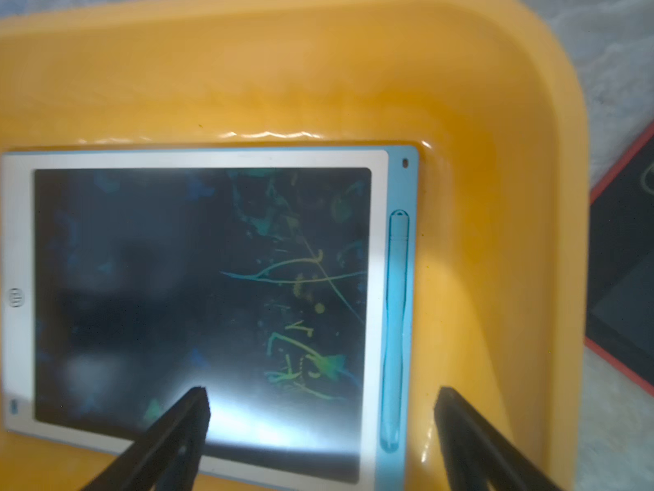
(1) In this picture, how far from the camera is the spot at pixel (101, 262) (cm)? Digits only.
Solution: 15.5
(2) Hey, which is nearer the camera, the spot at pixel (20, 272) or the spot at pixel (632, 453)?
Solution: spot at pixel (632, 453)
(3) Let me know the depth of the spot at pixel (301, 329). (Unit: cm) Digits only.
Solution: 13.7
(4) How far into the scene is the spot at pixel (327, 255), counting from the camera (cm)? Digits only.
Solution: 13.2
